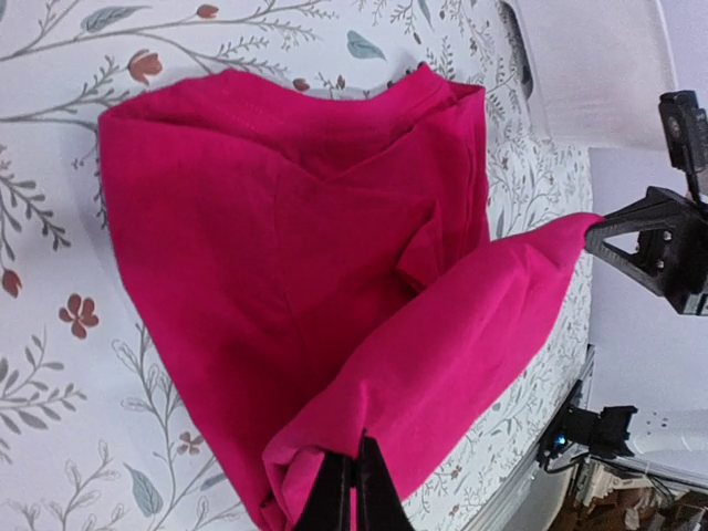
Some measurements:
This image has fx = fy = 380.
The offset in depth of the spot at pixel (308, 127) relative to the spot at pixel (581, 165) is -34.0 centimetres.
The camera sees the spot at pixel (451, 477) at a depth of 32.0 centimetres.
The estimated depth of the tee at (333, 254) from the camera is 19.2 centimetres.
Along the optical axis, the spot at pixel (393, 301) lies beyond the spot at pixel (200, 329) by 7.4 centimetres.
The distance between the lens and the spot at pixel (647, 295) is 57.4 centimetres.
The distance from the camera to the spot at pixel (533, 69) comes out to 33.2 centimetres.
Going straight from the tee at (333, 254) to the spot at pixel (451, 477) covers 27.2 centimetres.
